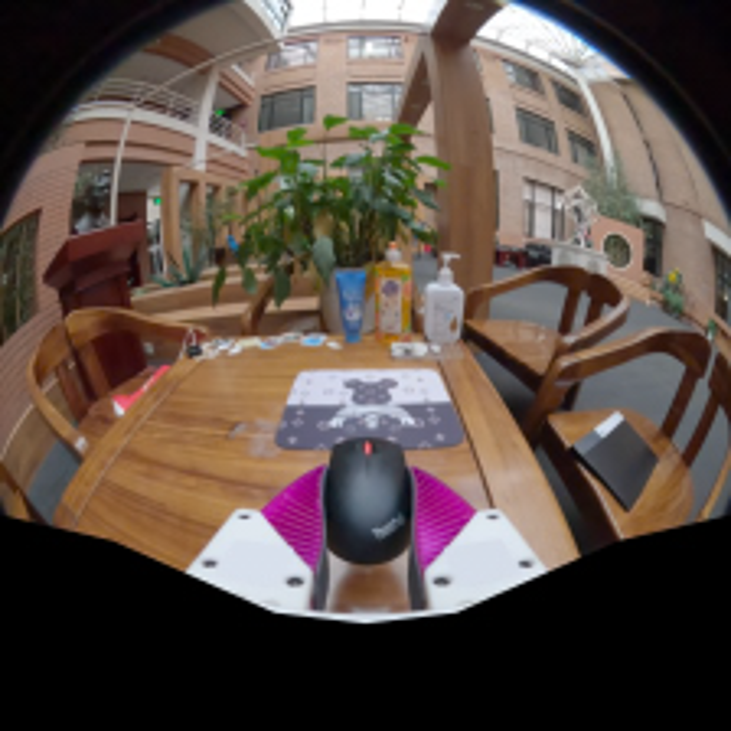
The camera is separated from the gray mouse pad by 42 cm.
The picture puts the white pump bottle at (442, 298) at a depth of 60 cm.
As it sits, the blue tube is 15 cm tall.
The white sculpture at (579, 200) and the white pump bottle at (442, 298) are 621 cm apart.
